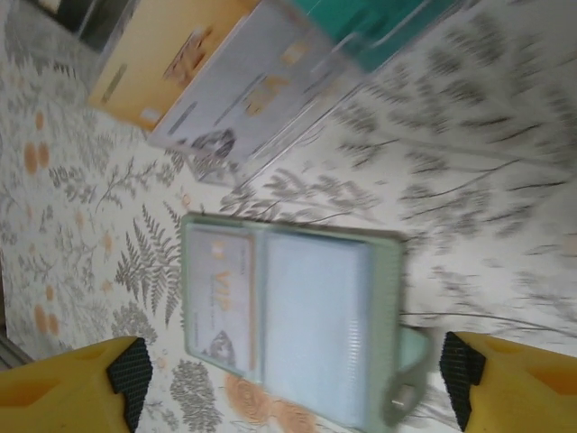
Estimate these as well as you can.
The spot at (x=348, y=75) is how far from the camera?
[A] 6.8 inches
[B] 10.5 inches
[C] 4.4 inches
A
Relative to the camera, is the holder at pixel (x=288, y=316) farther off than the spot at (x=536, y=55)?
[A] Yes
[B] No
A
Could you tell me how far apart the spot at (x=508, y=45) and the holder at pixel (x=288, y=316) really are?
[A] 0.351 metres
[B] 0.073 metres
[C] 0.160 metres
C
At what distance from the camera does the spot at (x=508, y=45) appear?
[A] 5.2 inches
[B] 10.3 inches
A
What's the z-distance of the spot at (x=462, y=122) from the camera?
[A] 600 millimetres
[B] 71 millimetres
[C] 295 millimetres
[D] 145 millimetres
D
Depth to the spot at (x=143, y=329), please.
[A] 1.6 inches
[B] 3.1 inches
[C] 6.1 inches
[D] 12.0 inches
D
